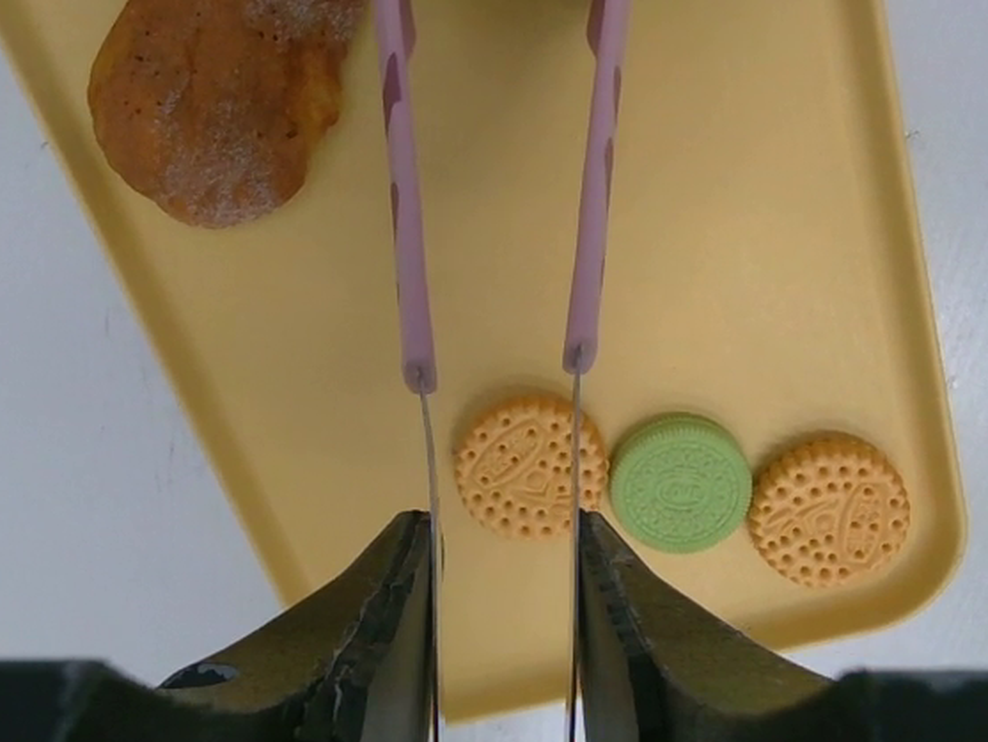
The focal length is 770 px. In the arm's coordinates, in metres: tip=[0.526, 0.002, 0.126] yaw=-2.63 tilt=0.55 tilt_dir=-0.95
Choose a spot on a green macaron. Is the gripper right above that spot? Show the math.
Green macaron: pixel (680, 474)
Where the gripper would land: (532, 394)
Offset right in the image ~ 0.047 m
Offset up in the image ~ -0.024 m
Image right, in the arm's axes = (cos(yaw), sin(yaw)) = (cos(-2.63), sin(-2.63)) = (-0.872, -0.490)
Image up, in the arm's axes = (-sin(yaw), cos(yaw)) = (0.490, -0.872)
Move = offset right * image right + offset up * image up = 0.047 * (-0.872, -0.490) + (-0.024) * (0.490, -0.872) = (-0.053, -0.002) m
New position = tip + move = (0.526, 0.002) + (-0.053, -0.002) = (0.473, 0.000) m
Length of the move = sqrt((-0.053)**2 + (-0.002)**2) = 0.053 m
Lined up (within 0.02 m)? 0.053 >= 0.02, so no
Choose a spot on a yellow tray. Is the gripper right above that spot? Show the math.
Yellow tray: pixel (768, 311)
Where the gripper would land: (532, 394)
Offset right in the image ~ 0.071 m
Offset up in the image ~ 0.027 m
Image right, in the arm's axes = (cos(yaw), sin(yaw)) = (cos(-2.63), sin(-2.63)) = (-0.872, -0.490)
Image up, in the arm's axes = (-sin(yaw), cos(yaw)) = (0.490, -0.872)
Move = offset right * image right + offset up * image up = 0.071 * (-0.872, -0.490) + 0.027 * (0.490, -0.872) = (-0.049, -0.058) m
New position = tip + move = (0.526, 0.002) + (-0.049, -0.058) = (0.477, -0.056) m
Length of the move = sqrt((-0.049)**2 + (-0.058)**2) = 0.076 m
Lined up (within 0.02 m)? 0.076 >= 0.02, so no
